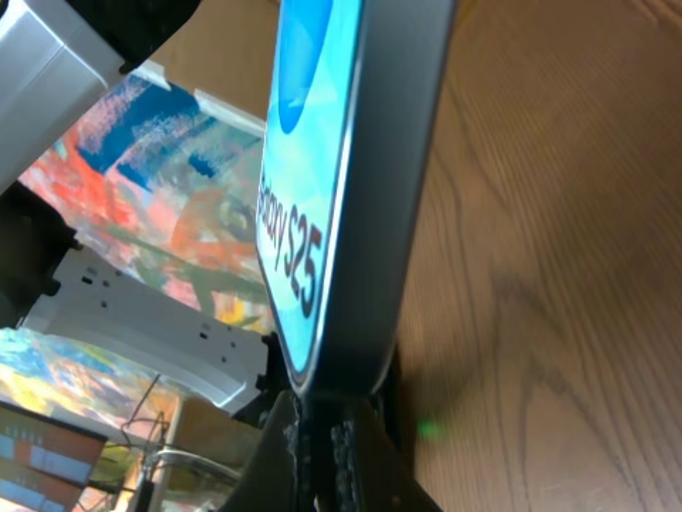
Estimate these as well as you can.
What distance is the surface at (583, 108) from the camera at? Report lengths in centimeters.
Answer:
About 42.9 centimeters.
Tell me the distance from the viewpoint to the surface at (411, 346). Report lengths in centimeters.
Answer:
About 52.4 centimeters.
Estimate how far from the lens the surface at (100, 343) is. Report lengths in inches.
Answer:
About 13.9 inches.
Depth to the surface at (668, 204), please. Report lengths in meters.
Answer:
About 0.324 meters.
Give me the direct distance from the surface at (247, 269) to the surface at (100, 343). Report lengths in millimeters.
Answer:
About 811 millimeters.
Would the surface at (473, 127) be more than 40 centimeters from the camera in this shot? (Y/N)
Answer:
Y.
